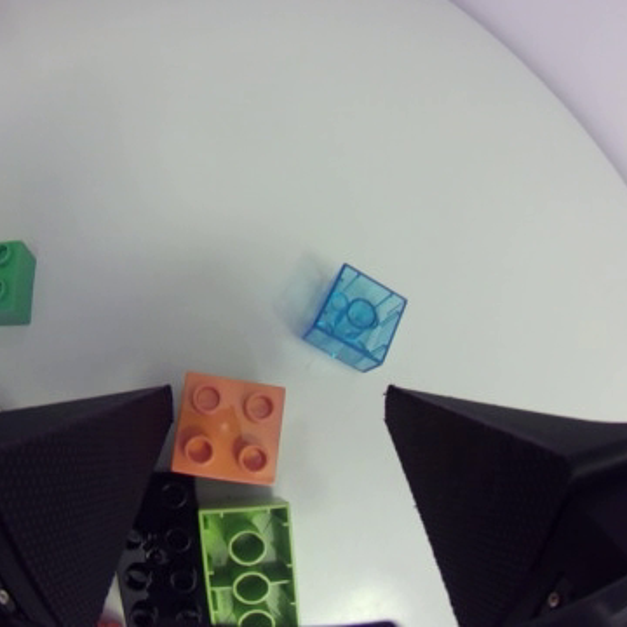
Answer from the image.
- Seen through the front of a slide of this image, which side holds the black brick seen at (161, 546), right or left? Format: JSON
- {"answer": "left"}
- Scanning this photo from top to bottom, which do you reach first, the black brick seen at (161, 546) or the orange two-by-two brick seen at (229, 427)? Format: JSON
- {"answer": "the orange two-by-two brick"}
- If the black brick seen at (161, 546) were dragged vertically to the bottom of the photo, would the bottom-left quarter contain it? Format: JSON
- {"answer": "yes"}
